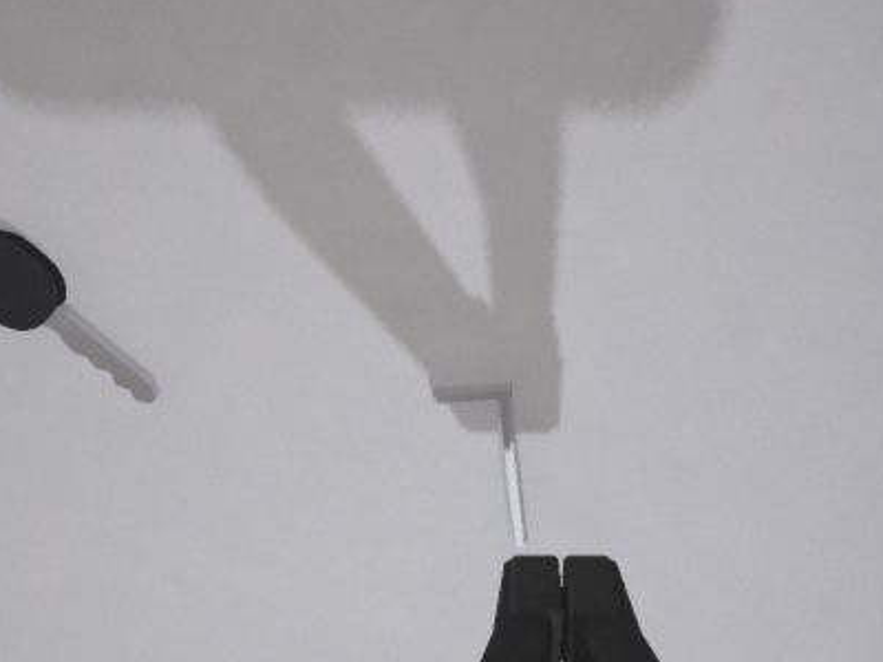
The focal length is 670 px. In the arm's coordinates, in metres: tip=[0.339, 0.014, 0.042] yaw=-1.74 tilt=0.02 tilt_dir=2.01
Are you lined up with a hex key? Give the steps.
Hex key: at (506, 442)
Where the gripper would land: (552, 489)
Gap right in the picture ≈ -0.011 m
Gap up in the picture ≈ 0.017 m
Picture right, in the arm's axes = (cos(yaw), sin(yaw)) = (cos(-1.74), sin(-1.74)) = (-0.168, -0.986)
Picture up, in the arm's axes = (-sin(yaw), cos(yaw)) = (0.986, -0.168)
Move = gap right × picture right + gap up × picture up = -0.011 × (-0.168, -0.986) + 0.017 × (0.986, -0.168) = (0.019, 0.008) m
New position = tip + move = (0.339, 0.014) + (0.019, 0.008) = (0.358, 0.022) m
Distance to move = √(0.019² + 0.008²) = 0.021 m
Lined up (within 0.02 m)? 0.021 ≥ 0.02, so no
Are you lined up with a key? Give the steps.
Key: at (38, 301)
Where the gripper would land: (552, 489)
Gap right in the picture ≈ -0.116 m
Gap up in the picture ≈ 0.054 m
Picture right, in the arm's axes = (cos(yaw), sin(yaw)) = (cos(-1.74), sin(-1.74)) = (-0.168, -0.986)
Picture up, in the arm's axes = (-sin(yaw), cos(yaw)) = (0.986, -0.168)
Move = gap right × picture right + gap up × picture up = -0.116 × (-0.168, -0.986) + 0.054 × (0.986, -0.168) = (0.073, 0.105) m
New position = tip + move = (0.339, 0.014) + (0.073, 0.105) = (0.412, 0.119) m
Distance to move = √(0.073² + 0.105²) = 0.128 m
Lined up (within 0.02 m)? 0.128 ≥ 0.02, so no
